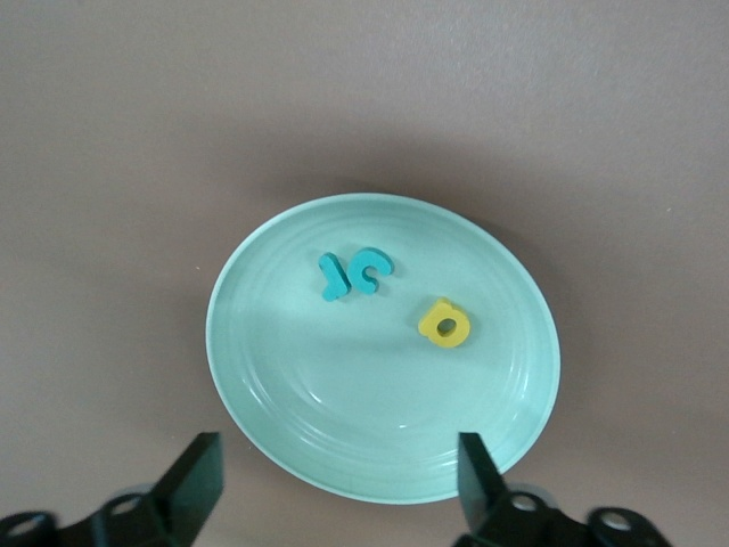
tool tip to the plate @ (347,398), distance please
I need it in centimetres.
Approximately 11.9 cm
